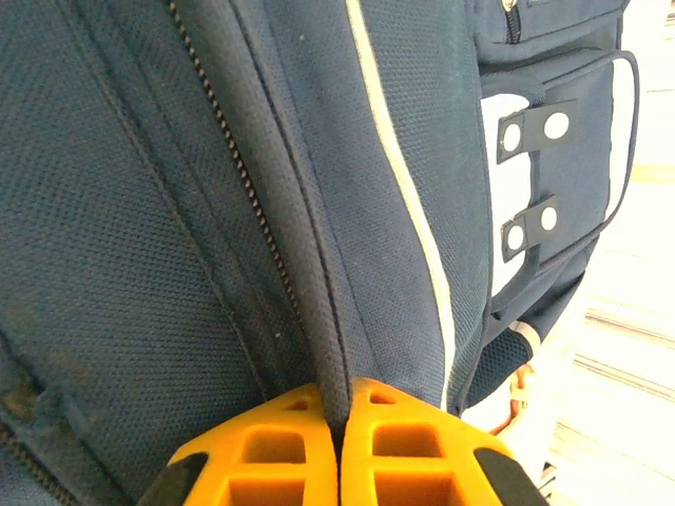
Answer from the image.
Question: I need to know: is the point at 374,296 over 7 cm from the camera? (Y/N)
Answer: Y

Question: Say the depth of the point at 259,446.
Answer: Approximately 7.2 cm.

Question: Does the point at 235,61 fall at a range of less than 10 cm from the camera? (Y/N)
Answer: Y

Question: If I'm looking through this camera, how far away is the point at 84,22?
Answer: It's about 6.0 cm away.

